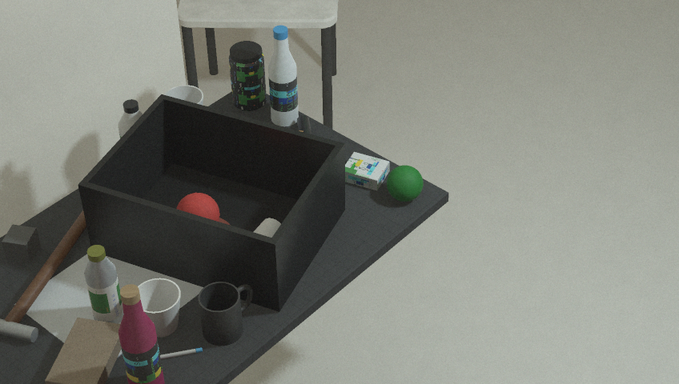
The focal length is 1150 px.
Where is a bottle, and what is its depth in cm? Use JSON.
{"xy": [283, 81], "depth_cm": 242.6}
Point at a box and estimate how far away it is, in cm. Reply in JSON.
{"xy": [366, 170], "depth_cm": 234.4}
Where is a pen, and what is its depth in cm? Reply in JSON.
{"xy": [181, 353], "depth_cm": 201.7}
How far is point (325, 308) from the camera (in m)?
2.934
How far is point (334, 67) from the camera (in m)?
3.670
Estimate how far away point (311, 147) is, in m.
2.211
